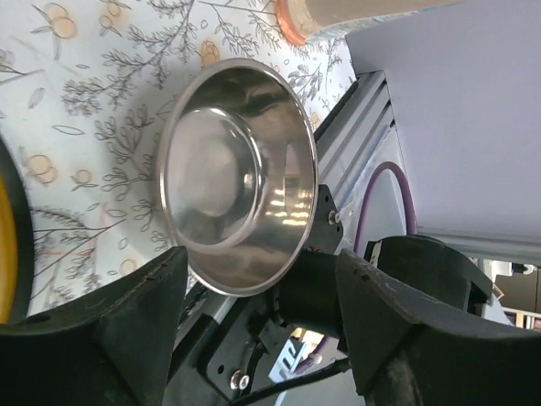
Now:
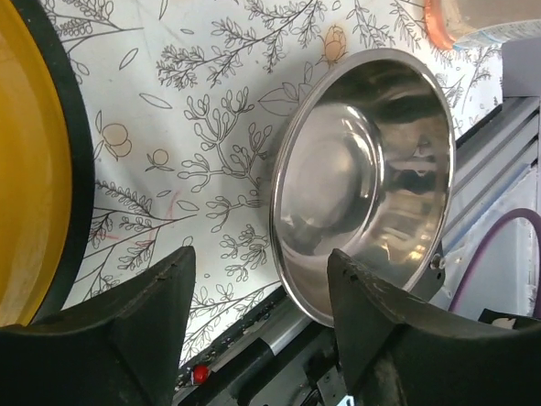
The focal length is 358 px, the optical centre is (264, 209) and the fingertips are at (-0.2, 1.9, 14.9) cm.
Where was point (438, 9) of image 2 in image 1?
[287, 14]
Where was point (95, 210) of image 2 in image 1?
[35, 233]
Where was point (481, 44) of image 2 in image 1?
[327, 38]
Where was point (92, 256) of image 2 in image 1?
[42, 273]
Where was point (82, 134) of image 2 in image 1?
[10, 170]
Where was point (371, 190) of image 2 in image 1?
[253, 175]
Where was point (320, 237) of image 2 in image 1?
[224, 223]
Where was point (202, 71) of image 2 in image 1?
[103, 97]
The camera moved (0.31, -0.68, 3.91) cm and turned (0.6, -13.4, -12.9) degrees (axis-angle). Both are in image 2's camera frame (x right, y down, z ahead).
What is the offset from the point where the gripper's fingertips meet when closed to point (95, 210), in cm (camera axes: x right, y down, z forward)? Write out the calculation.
In image 1: (35, 233)
Lens distortion: small
Corrected for the turn = (35, 233) rotated by (-0.6, 13.4, 12.9) degrees = (139, 197)
Shift in x = 139 − 95 = 44 px
Pixels from centre = 139 − 264 = -125 px
Depth = (focal length × move right − pixels from centre × move ahead) ÷ shift = (358 × 0.31 − (-125) × 3.91) ÷ 44 = (110.98 − (-488.75)) ÷ 44 = 599.73 ÷ 44 = 13.6 cm
Right of the camera = (x − centre x) × depth ÷ focal length = (95 − 264) × 13.6 ÷ 358 = -6.4 cm
Down from the camera = (y − centre y) × depth ÷ focal length = (210 − 209) × 13.6 ÷ 358 = 0.0 cm
From the fingertips = (right, down, depth) − fingertips = (-6.4, 0.0, 13.6) − (-0.2, 1.9, 14.9) = (-6.2, -1.9, -1.3) cm
Would closing now pinch that exact spot? no
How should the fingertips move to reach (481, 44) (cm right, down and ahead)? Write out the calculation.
In image 1: (327, 38)
Lens distortion: small, but the parallax is too slight for a reliable depth
Depth ≈ 23.1 cm
Right of the camera ≈ 14.3 cm
Down from the camera ≈ -10.8 cm
From the fingertips = (right, down, depth) − fingertips = (14.3, -10.8, 23.1) − (-0.2, 1.9, 14.9) = (14.5, -12.7, 8.2) cm
Would closing now pinch that exact spot? no
